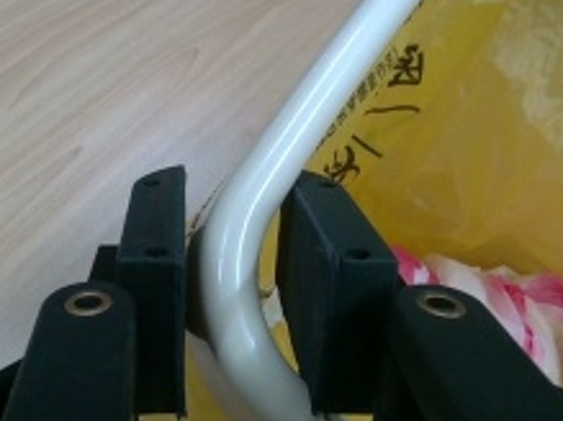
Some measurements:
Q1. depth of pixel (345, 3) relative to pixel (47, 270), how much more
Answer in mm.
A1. 130 mm.

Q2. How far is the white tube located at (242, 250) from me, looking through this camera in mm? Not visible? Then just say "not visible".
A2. 94 mm from the camera.

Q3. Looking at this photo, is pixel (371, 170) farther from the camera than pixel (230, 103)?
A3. Nope.

